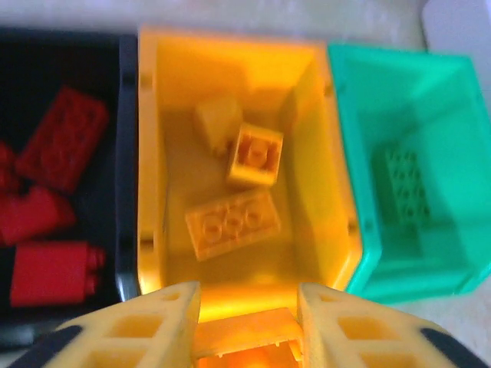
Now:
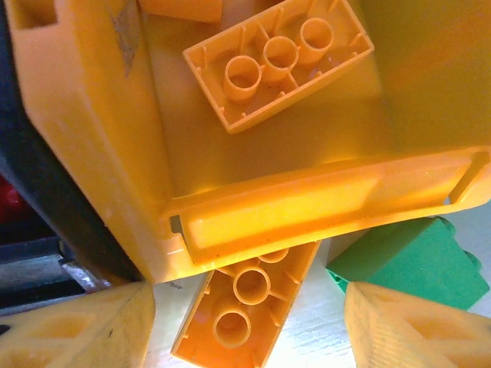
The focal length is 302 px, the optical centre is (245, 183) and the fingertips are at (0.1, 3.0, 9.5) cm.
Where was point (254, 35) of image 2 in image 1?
[222, 209]
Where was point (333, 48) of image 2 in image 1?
[262, 221]
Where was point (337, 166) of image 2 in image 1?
[258, 287]
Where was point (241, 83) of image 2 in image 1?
[211, 232]
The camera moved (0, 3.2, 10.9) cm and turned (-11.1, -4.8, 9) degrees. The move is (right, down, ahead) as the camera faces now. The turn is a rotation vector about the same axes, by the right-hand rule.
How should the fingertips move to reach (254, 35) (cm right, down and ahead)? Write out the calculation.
Same point in image 1: (222, 209)
Lens distortion: small
Without the rotation = (222, 209) rotated by (11.1, 4.8, -9) degrees = (247, 152)
Disparity in y = 152 - 35 = 117 px
Pixels from centre = 152 - 183 = -31 px
Depth = (focal length * move down - pixels from centre * move ahead) / disparity = (302 * 3.2 - (-31) * 10.9) / 117 = (966.4 - (-337.9)) / 117 = 1304.3 / 117 = 11.1 cm
Right of the camera = (x - centre x) * depth / focal length = (254 - 245) * 11.1 / 302 = 0.3 cm
Down from the camera = (y - centre y) * depth / focal length = (35 - 183) * 11.1 / 302 = -5.4 cm
From the fingertips = (right, down, depth) - fingertips = (0.3, -5.4, 11.1) - (0.1, 3.0, 9.5) = (0.2, -8.4, 1.6) cm
Between the fingers? no
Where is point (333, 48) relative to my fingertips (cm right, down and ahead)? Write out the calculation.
Same point in image 1: (262, 221)
Lens distortion: small
Without the rotation = (262, 221) rotated by (11.1, 4.8, -9) degrees = (289, 157)
Disparity in y = 157 - 48 = 109 px
Pixels from centre = 157 - 183 = -26 px
Depth = (focal length * move down - pixels from centre * move ahead) / disparity = (302 * 3.2 - (-26) * 10.9) / 109 = (966.4 - (-283.4)) / 109 = 1249.8 / 109 = 11.5 cm
Right of the camera = (x - centre x) * depth / focal length = (333 - 245) * 11.5 / 302 = 3.4 cm
Down from the camera = (y - centre y) * depth / focal length = (48 - 183) * 11.5 / 302 = -5.1 cm
From the fingertips = (right, down, depth) - fingertips = (3.4, -5.1, 11.5) - (0.1, 3.0, 9.5) = (3.3, -8.1, 2.0) cm
Between the fingers? no
